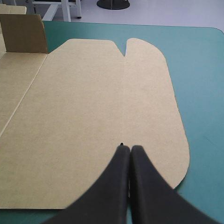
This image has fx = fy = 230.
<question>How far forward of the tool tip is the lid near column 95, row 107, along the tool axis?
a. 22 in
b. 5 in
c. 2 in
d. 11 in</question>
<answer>d. 11 in</answer>
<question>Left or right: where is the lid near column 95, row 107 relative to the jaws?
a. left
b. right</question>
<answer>a. left</answer>
